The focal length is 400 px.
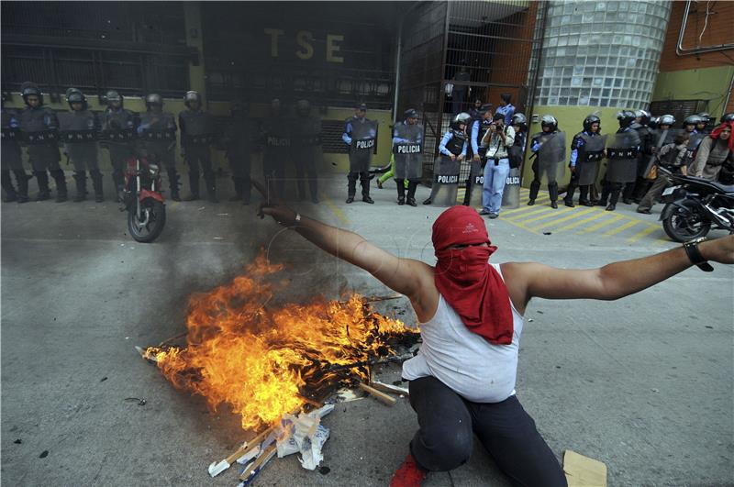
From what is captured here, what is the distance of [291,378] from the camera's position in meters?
2.33

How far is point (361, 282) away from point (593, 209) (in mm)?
6470

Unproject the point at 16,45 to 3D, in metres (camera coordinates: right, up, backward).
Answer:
(-1.73, 0.98, -1.96)

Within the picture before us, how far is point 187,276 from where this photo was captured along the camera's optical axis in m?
3.93

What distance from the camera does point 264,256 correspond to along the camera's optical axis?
117 inches

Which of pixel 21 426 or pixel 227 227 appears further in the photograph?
pixel 227 227

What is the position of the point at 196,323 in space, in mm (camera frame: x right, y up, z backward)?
(-1249, -586, -2908)

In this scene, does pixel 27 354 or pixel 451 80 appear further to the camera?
pixel 451 80

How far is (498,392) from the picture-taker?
179cm

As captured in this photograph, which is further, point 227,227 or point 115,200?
point 115,200

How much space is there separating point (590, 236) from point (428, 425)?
5.69 meters

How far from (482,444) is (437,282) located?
0.94 metres

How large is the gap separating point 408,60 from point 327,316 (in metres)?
1.92

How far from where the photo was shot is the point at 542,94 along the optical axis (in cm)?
977

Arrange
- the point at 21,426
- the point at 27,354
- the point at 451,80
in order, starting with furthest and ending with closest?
the point at 451,80, the point at 27,354, the point at 21,426

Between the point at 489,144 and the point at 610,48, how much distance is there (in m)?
4.54

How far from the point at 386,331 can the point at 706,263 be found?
1923 mm

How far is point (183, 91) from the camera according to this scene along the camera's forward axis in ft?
6.07

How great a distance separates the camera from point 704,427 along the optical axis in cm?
228

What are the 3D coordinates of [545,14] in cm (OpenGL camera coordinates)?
(418, 538, -929)

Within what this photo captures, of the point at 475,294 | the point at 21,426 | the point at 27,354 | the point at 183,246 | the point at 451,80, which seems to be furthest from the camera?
the point at 451,80

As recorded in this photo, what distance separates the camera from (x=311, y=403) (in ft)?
7.38

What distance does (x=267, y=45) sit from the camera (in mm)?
1694
